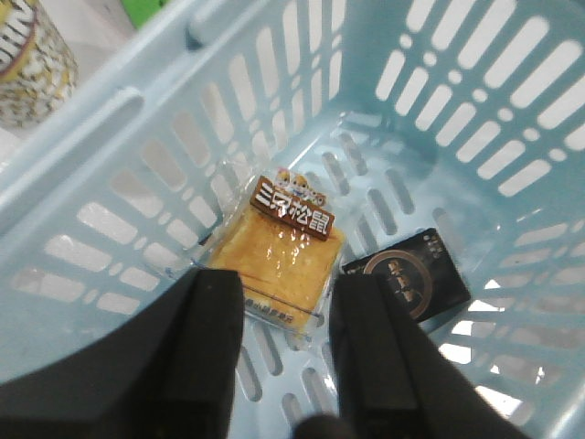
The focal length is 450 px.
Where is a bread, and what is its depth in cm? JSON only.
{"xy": [281, 262], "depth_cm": 28.4}
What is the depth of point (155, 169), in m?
0.219
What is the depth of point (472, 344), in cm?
26.7
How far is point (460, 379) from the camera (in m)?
0.078
